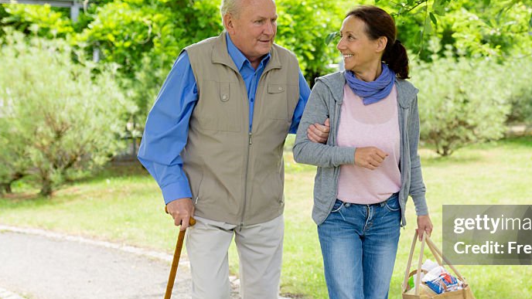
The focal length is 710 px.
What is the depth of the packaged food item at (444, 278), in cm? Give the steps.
Edges: (427, 270), (453, 290)
Real size ≈ 15.5 cm
Size in pixels = √((453 - 427)² + (290 - 270)²) = 33 px
Distance from the camera = focal length × real size / size in pixels = 710 × 15.5 / 33 = 333.5 cm
